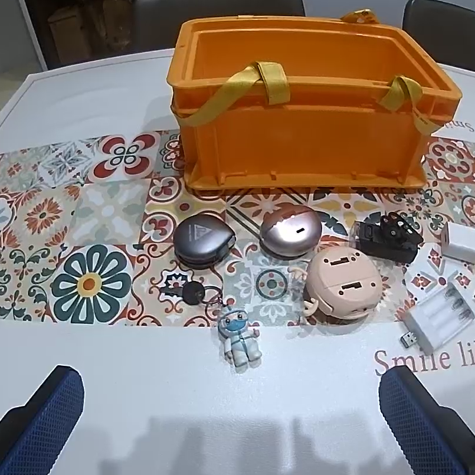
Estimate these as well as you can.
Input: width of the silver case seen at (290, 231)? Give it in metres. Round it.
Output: 0.06 m
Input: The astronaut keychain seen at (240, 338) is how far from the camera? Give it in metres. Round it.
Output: 0.30 m
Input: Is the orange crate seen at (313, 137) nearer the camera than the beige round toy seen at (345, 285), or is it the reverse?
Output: the beige round toy
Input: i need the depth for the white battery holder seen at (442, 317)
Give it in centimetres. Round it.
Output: 31 cm
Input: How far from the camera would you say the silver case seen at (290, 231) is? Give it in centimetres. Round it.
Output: 34 cm
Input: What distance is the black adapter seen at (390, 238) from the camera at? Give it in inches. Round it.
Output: 13 in
